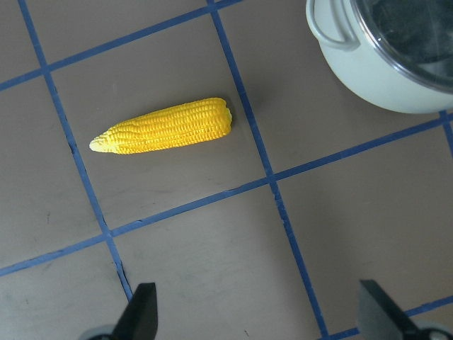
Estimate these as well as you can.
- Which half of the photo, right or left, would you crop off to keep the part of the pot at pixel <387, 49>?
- left
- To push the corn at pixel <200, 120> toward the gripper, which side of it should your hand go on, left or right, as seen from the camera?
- left
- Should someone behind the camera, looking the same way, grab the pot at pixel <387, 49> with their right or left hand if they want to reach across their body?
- left
